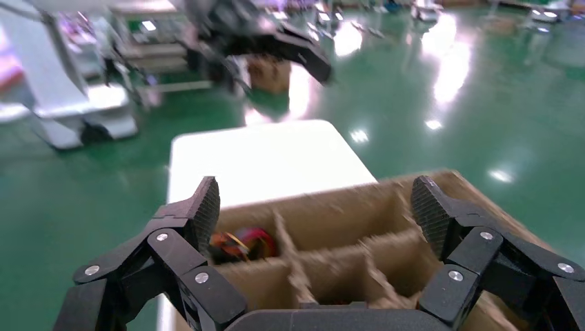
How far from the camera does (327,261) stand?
1.143 ft

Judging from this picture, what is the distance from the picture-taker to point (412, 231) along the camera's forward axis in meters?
0.390
